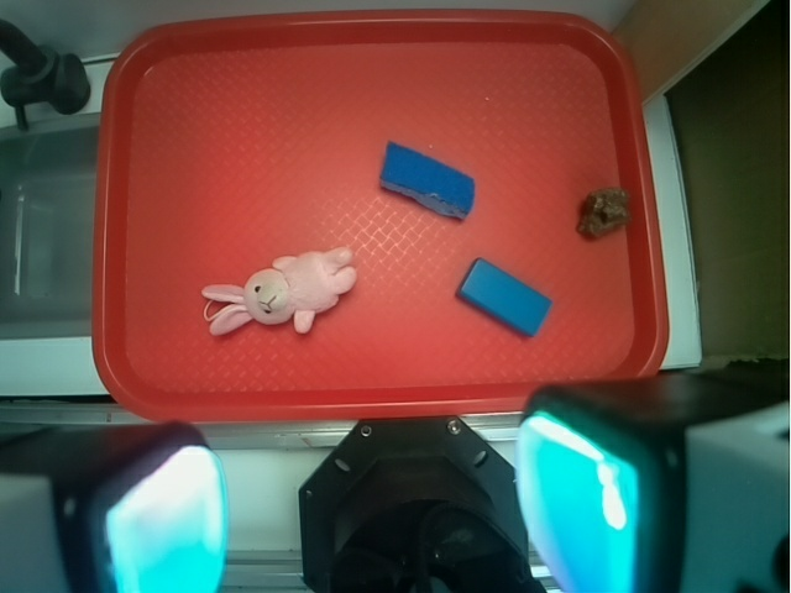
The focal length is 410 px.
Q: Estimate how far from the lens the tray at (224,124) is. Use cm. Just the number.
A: 31.5
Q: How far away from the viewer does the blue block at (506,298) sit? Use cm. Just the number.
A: 29.1
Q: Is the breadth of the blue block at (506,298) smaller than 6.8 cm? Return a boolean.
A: True
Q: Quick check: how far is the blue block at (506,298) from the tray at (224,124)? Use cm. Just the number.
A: 25.4
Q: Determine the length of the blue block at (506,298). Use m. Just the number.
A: 0.066
